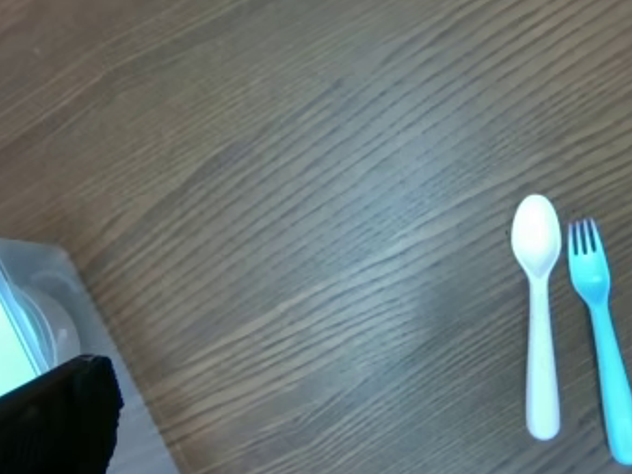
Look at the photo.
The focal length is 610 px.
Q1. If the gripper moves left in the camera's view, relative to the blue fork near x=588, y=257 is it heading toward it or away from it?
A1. away from it

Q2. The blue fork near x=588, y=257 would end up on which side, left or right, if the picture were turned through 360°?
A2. right

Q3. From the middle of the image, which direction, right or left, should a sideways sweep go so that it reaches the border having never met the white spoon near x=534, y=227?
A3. left

